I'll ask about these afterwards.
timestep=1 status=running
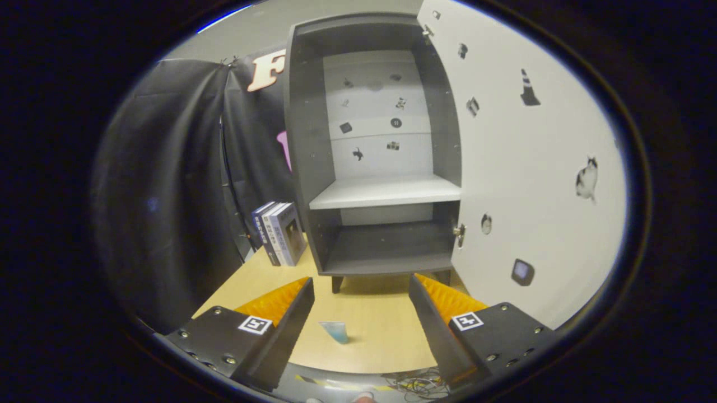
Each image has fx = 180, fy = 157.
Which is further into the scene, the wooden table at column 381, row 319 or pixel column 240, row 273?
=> pixel column 240, row 273
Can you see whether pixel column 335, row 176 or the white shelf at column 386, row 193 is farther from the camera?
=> pixel column 335, row 176
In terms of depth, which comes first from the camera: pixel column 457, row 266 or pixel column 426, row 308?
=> pixel column 426, row 308
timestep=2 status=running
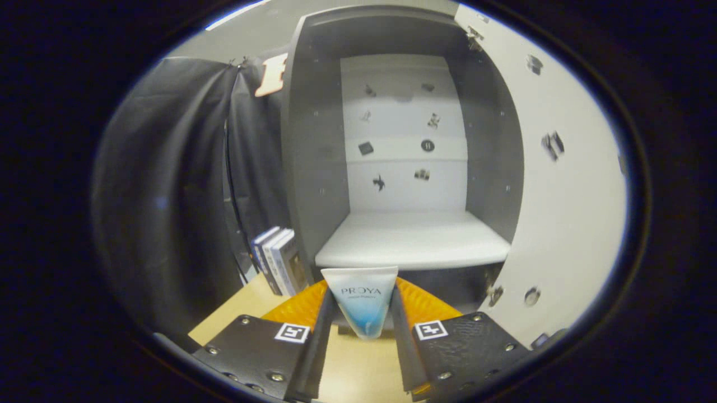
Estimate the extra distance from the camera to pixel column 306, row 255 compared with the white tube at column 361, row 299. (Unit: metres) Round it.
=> approximately 0.13 m
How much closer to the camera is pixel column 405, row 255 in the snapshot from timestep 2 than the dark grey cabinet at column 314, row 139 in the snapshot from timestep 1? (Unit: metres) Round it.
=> 0.16 m
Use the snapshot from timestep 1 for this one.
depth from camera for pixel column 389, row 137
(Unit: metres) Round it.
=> approximately 0.54 m
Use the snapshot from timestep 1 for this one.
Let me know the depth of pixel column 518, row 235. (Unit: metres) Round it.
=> approximately 0.18 m
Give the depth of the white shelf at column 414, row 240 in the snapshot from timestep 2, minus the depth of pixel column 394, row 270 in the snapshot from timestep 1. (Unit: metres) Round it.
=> -0.12 m
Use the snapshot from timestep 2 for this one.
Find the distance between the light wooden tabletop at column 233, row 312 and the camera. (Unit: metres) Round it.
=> approximately 0.41 m
